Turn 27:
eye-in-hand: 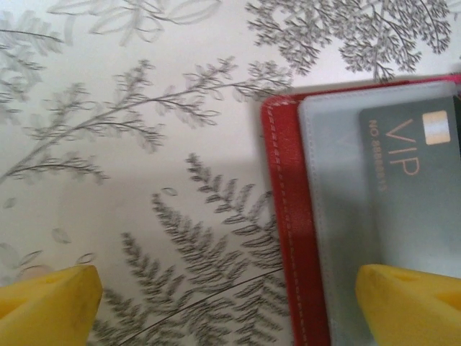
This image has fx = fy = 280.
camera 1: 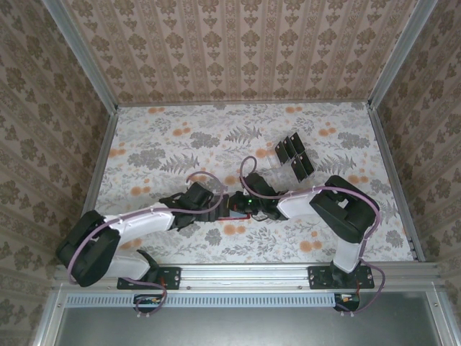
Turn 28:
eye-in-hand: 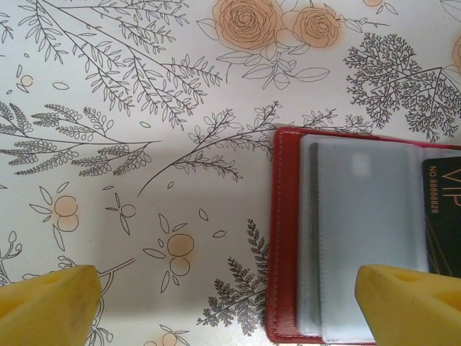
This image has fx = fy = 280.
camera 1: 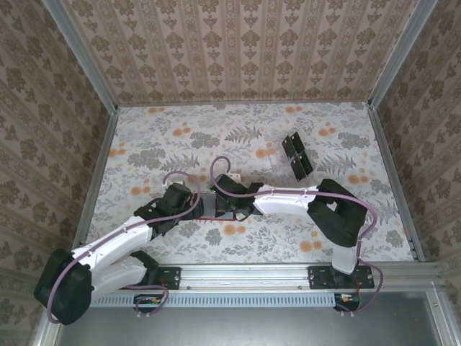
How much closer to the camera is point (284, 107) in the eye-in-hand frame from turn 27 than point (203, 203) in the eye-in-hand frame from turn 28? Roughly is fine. 39 millimeters
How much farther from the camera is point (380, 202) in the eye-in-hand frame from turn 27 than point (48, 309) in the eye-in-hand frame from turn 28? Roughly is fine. 34 millimeters
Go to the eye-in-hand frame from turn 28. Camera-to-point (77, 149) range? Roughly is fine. 138 millimeters
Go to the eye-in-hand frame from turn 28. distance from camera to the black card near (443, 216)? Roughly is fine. 140 millimeters
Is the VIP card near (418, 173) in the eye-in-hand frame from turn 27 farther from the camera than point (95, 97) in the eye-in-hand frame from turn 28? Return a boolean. false
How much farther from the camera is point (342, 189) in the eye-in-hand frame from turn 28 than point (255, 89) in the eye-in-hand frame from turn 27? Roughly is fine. 31 millimeters
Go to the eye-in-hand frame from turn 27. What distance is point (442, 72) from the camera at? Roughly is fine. 112 millimeters
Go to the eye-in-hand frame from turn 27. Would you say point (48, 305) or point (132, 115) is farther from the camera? point (132, 115)
